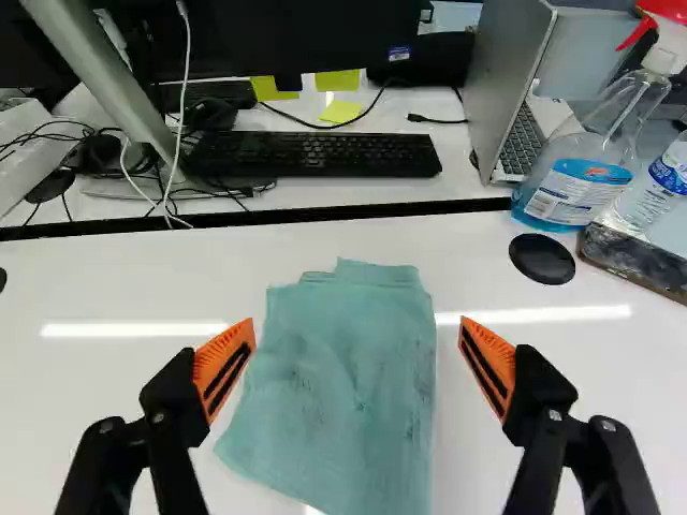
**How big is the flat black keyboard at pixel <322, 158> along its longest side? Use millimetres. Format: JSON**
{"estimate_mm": 433}

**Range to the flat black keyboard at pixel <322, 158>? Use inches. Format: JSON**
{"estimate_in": 17.5}

